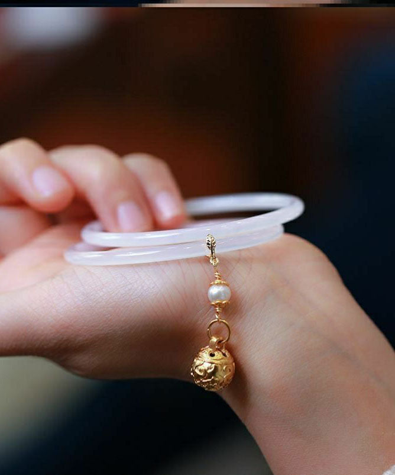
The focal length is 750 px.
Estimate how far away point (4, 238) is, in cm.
28.6
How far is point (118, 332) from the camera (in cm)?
21.8
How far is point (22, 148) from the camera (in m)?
0.267
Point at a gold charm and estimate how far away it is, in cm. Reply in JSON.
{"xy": [215, 352], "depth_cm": 21.1}
